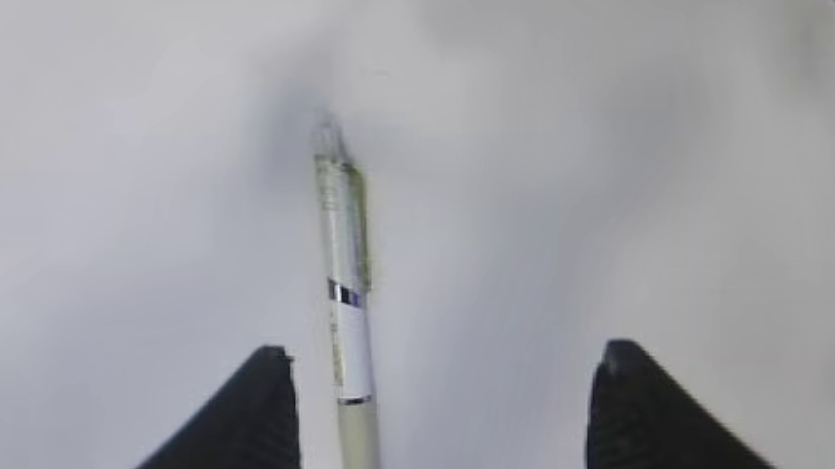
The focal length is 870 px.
the pen at (340, 183) L/R of the fingertips:
left
the pen at (340, 183) forward offset from the fingertips along the gripper's pointing direction (cm):
17
